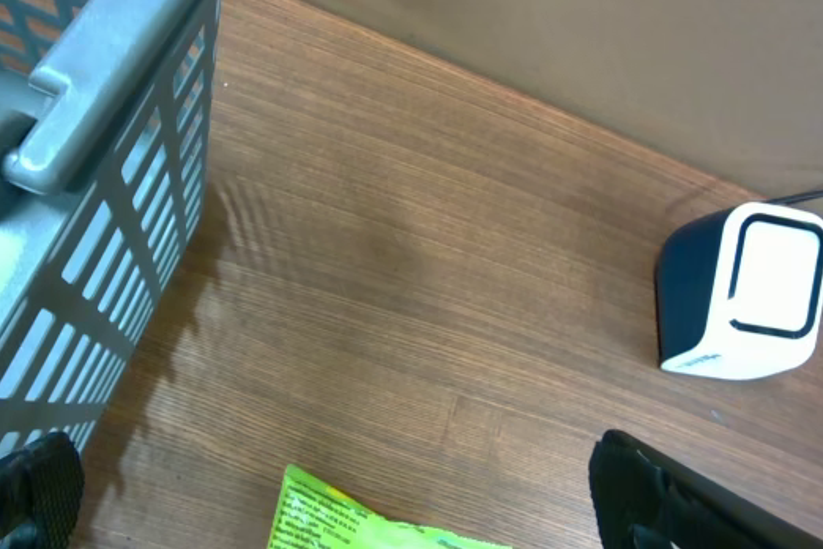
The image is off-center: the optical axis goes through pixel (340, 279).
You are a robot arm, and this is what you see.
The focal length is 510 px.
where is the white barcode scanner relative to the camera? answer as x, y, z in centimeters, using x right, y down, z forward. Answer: [28.6, -1.3, 35.7]
